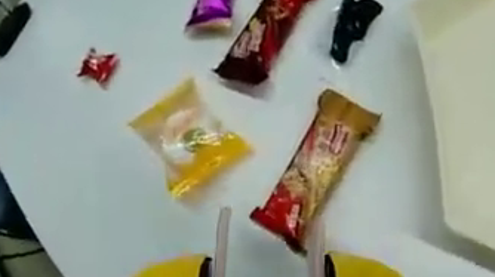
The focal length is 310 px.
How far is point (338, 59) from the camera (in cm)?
18.2
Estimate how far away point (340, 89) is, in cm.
18.0
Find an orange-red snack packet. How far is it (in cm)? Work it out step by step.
Location: (343, 122)
Edge pixels: (276, 233), (352, 102)
Apparent span = √((352 - 276)² + (233 - 102)²) = 151 px
Physical span ≈ 8.0 cm
Depth = focal length · physical span / apparent span = 310 · 8.0 / 151 = 16.4 cm
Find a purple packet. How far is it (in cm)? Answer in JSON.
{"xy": [211, 14], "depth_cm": 21.9}
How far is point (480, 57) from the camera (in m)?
0.155
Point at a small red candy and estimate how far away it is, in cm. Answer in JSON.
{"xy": [100, 68], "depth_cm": 24.2}
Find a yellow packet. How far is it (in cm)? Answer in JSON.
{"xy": [188, 137], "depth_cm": 17.5}
